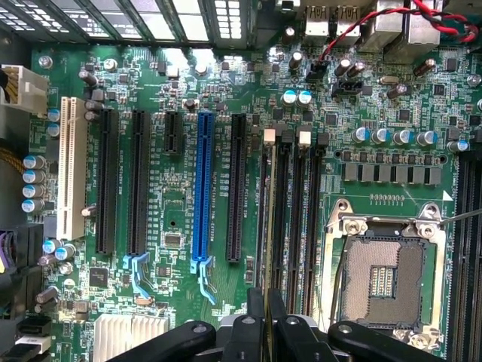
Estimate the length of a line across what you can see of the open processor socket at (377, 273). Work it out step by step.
Actual size: about 7.8 cm
Edges: (322, 270), (443, 277)
Size in the image = sqrt((443 - 322)^2 + (277 - 270)^2) = 121 px
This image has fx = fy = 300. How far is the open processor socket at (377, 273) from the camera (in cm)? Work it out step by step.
Distance from the camera = focal length * actual size / size in the image = 300 * 7.8 / 121 = 19.3 cm
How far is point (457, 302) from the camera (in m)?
0.189
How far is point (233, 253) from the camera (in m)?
0.185
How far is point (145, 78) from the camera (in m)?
0.190
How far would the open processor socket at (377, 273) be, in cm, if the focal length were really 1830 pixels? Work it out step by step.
Distance from the camera = focal length * actual size / size in the image = 1830 * 7.8 / 121 = 118.0 cm
